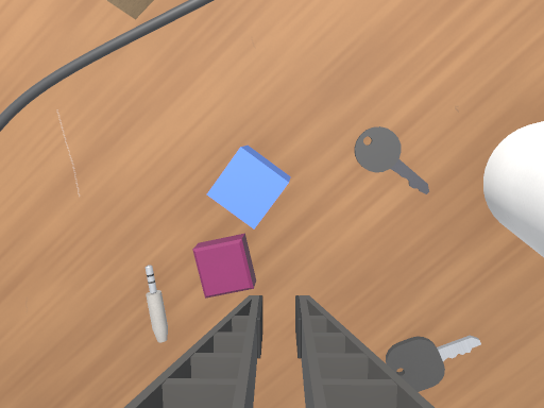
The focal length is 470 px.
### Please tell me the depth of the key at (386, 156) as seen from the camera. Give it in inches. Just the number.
8.4

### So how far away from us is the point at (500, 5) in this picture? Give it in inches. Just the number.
8.0

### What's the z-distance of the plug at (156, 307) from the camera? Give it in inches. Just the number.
9.0

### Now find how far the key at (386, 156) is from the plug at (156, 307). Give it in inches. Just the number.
5.2

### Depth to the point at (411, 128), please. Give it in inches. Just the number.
8.4

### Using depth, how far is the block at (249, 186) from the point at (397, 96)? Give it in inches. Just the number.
3.2

